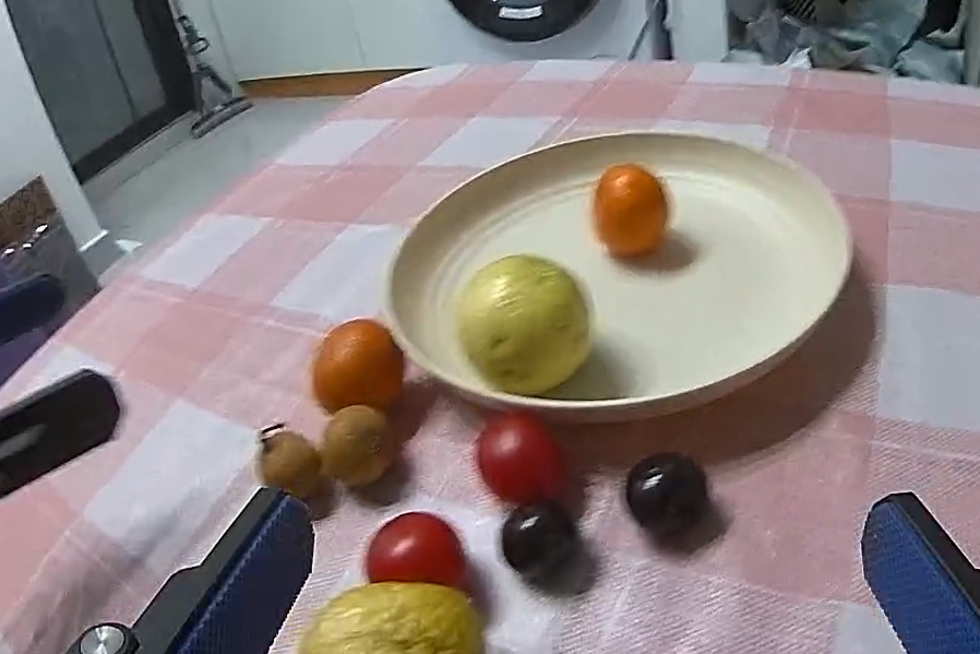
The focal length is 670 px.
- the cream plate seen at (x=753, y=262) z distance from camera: 28.5 centimetres.
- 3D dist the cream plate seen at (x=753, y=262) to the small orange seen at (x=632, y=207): 5.8 centimetres.
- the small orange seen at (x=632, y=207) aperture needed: 3.3 centimetres.
